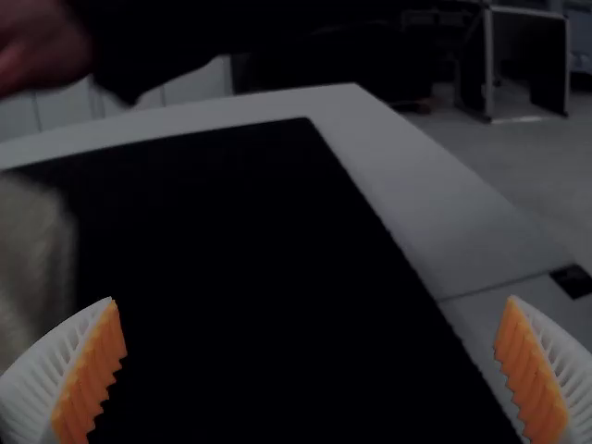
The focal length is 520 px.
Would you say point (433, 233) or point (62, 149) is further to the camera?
point (62, 149)

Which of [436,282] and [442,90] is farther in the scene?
[442,90]

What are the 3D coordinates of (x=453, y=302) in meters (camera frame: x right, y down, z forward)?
(0.138, 0.065, 0.448)

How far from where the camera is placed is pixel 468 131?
10.289 feet

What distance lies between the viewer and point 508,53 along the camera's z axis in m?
3.767

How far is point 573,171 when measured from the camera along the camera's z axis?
2.578 meters

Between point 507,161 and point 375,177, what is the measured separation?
2296mm

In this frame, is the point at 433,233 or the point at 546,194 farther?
the point at 546,194

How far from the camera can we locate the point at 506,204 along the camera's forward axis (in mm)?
613

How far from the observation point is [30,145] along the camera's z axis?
95.4 centimetres

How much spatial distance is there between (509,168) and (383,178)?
220.3cm

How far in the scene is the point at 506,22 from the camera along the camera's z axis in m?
3.547

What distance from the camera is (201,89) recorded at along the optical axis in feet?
11.384

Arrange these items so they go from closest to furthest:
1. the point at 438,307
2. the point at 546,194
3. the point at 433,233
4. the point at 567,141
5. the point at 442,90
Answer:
the point at 438,307
the point at 433,233
the point at 546,194
the point at 567,141
the point at 442,90

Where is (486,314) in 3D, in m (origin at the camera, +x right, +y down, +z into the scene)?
(0.164, 0.074, 0.427)

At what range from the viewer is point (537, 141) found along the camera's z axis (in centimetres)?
300.5

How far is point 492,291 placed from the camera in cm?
45.6

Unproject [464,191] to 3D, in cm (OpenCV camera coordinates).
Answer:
(21.4, -5.2, 64.7)

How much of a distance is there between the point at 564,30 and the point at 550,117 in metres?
0.745

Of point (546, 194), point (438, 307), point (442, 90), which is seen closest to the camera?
point (438, 307)

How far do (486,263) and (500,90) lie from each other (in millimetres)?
4066

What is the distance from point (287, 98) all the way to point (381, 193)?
507mm

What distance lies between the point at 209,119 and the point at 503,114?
3.022 metres
